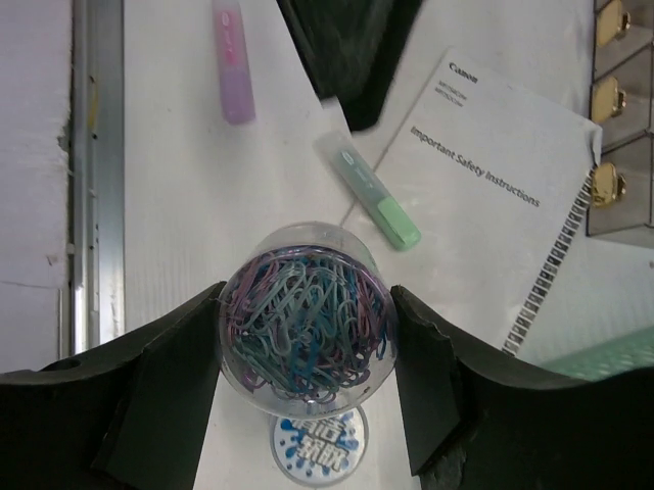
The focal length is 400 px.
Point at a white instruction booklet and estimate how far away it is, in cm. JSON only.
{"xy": [486, 163], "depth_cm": 36.4}
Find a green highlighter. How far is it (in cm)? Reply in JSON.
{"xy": [334, 147], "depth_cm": 35.5}
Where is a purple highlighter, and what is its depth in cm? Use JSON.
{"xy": [237, 97], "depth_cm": 33.4}
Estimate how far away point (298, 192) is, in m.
0.346
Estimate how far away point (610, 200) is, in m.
0.345
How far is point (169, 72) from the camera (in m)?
0.345
